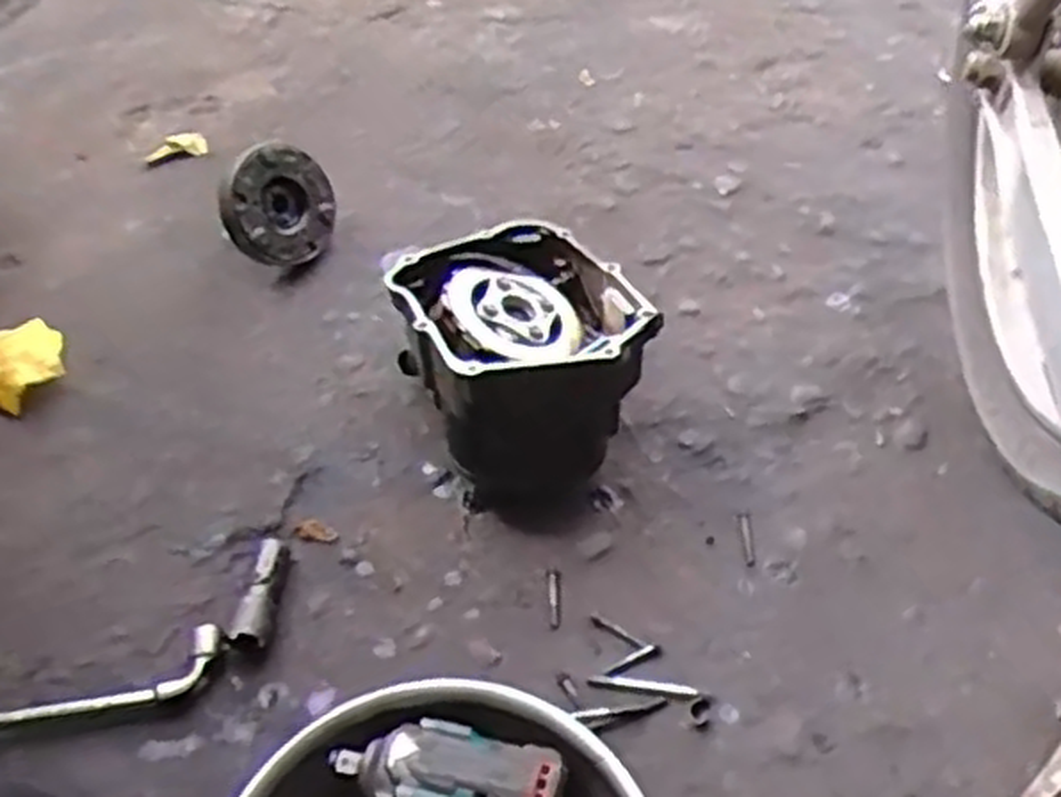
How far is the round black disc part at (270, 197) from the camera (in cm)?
90.8
